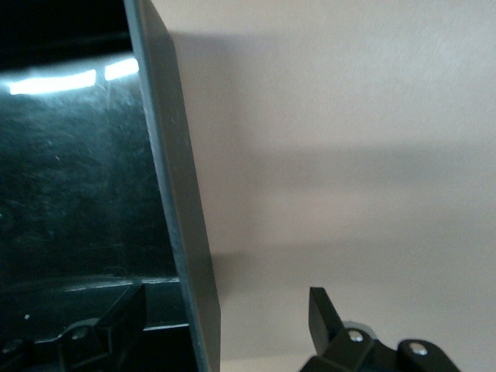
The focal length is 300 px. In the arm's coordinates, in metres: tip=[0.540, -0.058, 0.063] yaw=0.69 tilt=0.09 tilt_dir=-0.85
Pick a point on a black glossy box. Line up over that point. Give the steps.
Black glossy box: at (174, 194)
Where the gripper would land: (234, 246)
Offset right in the picture ≈ -0.017 m
Offset up in the picture ≈ 0.066 m
Picture right, in the arm's axes = (cos(yaw), sin(yaw)) = (cos(0.69), sin(0.69)) = (0.771, 0.637)
Picture up, in the arm's axes = (-sin(yaw), cos(yaw)) = (-0.637, 0.771)
Move = offset right × picture right + offset up × picture up = -0.017 × (0.771, 0.637) + 0.066 × (-0.637, 0.771) = (-0.055, 0.040) m
New position = tip + move = (0.540, -0.058) + (-0.055, 0.040) = (0.485, -0.018) m
Distance to move = √((-0.055)² + 0.040²) = 0.068 m
Lined up before the move (within 0.02 m)? 0.068 ≥ 0.02, so no
